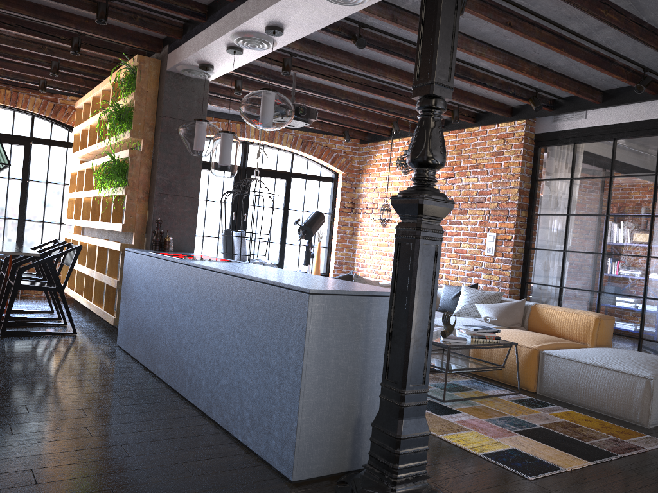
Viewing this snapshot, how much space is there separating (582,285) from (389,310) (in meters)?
4.00

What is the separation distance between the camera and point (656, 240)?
514cm

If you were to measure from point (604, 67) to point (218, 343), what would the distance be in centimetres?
365

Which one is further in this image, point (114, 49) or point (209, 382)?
point (114, 49)

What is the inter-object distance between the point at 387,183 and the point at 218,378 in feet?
17.6

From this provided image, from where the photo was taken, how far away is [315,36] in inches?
185

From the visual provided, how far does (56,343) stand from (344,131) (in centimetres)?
488

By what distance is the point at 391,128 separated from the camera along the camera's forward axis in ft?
26.1

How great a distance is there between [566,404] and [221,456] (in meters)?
2.81

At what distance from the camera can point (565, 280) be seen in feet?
19.2

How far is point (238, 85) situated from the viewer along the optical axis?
5972 millimetres

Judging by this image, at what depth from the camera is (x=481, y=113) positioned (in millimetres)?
6613

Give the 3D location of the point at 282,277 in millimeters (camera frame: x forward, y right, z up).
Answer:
(2977, -243, -143)

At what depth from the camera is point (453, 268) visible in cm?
686

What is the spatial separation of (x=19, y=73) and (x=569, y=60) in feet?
19.7

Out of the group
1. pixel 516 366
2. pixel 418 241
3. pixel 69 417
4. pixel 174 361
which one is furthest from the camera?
pixel 516 366

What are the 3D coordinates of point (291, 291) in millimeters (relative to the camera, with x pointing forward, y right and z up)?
(2545, -168, -183)

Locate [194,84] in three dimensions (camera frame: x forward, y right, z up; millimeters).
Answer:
(5106, -1206, 1487)

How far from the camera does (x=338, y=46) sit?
4.88 meters

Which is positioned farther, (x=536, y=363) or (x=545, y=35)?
(x=536, y=363)

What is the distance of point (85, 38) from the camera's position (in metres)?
5.21

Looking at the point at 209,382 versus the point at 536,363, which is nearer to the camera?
the point at 209,382

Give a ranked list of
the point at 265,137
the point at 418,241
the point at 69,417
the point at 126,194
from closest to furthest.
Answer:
1. the point at 418,241
2. the point at 69,417
3. the point at 126,194
4. the point at 265,137
